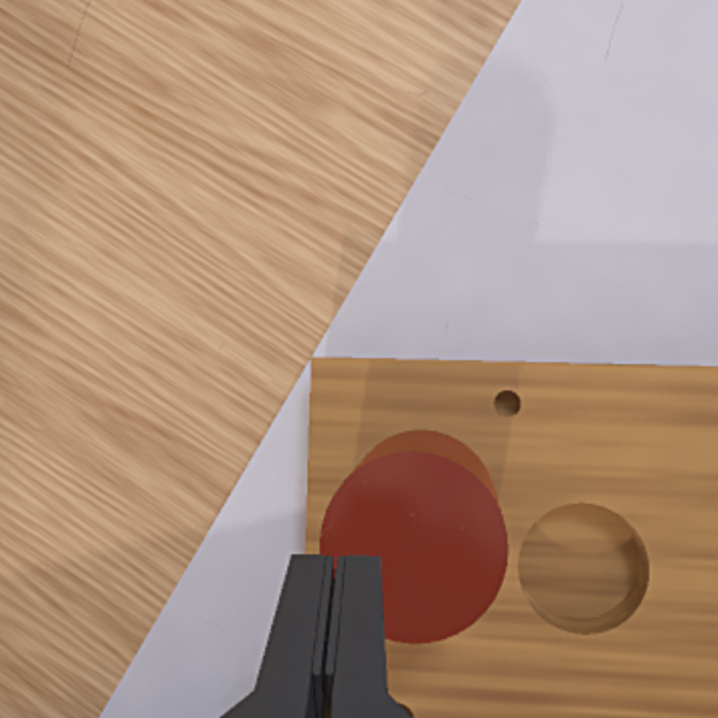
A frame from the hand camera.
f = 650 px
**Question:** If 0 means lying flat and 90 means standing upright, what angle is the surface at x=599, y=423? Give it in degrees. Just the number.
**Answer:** 0

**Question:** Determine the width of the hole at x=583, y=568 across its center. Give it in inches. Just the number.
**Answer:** 1.5

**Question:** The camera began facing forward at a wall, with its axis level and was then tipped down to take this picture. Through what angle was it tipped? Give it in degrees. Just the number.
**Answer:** 82

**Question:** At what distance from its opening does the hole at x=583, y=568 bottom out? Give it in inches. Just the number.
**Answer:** 0.4

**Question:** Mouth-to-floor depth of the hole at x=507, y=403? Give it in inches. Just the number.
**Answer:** 0.3

